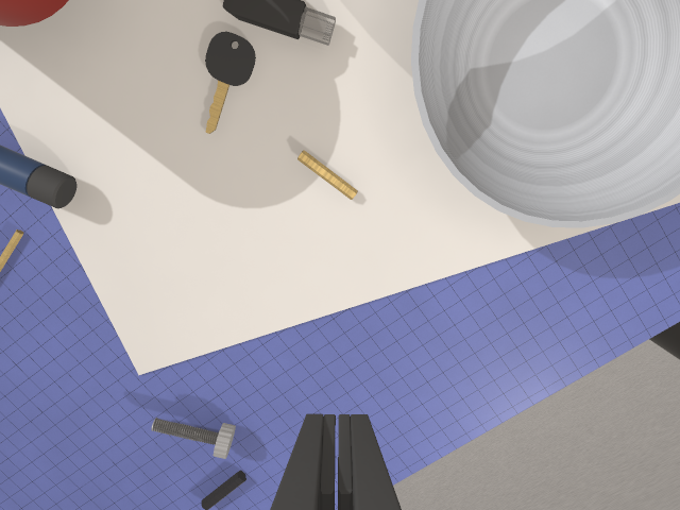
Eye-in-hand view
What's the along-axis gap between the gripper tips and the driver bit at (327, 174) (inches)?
It's 5.9 inches.
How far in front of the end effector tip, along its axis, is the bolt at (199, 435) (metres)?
Estimated 0.144 metres.
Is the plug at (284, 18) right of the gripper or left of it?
Should be left.
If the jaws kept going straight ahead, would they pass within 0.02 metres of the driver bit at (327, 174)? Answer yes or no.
No.
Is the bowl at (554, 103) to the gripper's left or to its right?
Right for the bowl at (554, 103).
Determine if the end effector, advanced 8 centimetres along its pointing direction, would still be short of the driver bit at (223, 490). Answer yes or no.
Yes.
